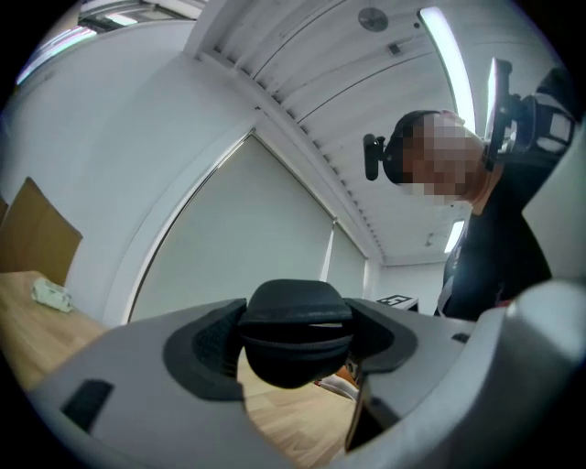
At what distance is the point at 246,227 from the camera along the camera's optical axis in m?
1.078

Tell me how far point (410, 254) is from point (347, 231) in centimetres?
205.8

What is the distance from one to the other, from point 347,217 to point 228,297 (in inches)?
77.88

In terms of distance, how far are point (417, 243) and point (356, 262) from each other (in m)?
1.436

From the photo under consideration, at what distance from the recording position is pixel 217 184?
37.07 inches

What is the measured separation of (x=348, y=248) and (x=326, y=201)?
1020mm

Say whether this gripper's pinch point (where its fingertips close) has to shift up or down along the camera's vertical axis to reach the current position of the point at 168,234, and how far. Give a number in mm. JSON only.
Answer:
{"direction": "up", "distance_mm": 44}

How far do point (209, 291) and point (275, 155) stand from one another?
4.733 feet

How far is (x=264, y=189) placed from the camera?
1.258 m

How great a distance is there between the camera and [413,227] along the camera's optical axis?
2070 mm

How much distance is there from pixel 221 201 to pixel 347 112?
1.467m

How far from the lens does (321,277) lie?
1.721 m

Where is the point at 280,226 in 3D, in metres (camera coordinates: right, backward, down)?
(-0.119, -1.342, -0.056)

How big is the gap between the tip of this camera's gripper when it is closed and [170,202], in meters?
0.789

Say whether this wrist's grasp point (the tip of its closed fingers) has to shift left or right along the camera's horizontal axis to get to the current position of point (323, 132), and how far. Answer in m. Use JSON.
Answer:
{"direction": "right", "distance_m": 0.342}

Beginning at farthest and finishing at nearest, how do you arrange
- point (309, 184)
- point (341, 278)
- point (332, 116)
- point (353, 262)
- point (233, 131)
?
1. point (353, 262)
2. point (341, 278)
3. point (309, 184)
4. point (332, 116)
5. point (233, 131)

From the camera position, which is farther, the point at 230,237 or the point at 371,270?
the point at 371,270

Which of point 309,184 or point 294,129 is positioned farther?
point 309,184

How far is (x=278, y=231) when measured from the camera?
131.7 centimetres

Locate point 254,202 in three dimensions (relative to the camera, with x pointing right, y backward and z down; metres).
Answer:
(-0.335, -1.158, -0.257)

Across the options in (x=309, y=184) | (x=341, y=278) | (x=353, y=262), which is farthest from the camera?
(x=353, y=262)

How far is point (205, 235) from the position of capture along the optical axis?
32.96 inches

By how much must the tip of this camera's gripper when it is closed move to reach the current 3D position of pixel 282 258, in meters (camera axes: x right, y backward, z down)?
(-0.107, -1.189, 0.198)

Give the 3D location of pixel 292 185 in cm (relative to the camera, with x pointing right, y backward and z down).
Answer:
(-0.3, -155.3, -54.5)

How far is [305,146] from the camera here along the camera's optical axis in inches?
53.21

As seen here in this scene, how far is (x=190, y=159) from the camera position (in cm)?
63.5

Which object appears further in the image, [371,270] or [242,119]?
[371,270]
